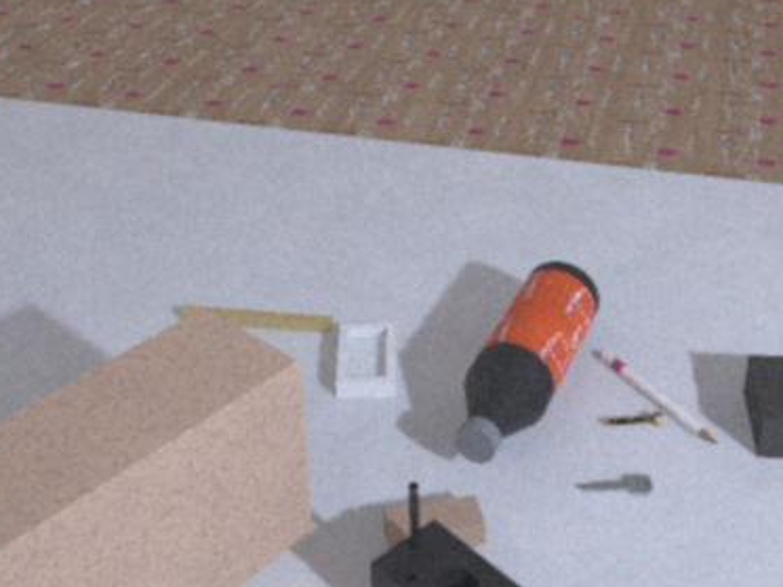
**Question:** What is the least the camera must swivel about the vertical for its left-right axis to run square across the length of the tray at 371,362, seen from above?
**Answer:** Approximately 1°.

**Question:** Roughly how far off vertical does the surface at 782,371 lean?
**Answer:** Approximately 90°.

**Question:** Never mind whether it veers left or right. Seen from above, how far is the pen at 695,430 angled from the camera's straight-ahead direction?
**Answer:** Approximately 29°.

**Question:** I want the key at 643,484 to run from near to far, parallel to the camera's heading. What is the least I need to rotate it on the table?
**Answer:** Approximately 89°.

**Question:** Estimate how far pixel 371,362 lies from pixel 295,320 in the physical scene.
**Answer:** Approximately 84 mm.

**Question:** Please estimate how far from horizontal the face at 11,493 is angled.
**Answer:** Approximately 0°.

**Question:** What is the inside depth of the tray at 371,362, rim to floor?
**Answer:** Approximately 8 mm.

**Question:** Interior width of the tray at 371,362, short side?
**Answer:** Approximately 32 mm.

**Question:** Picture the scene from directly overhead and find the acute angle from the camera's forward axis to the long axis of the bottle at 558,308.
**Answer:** Approximately 26°.

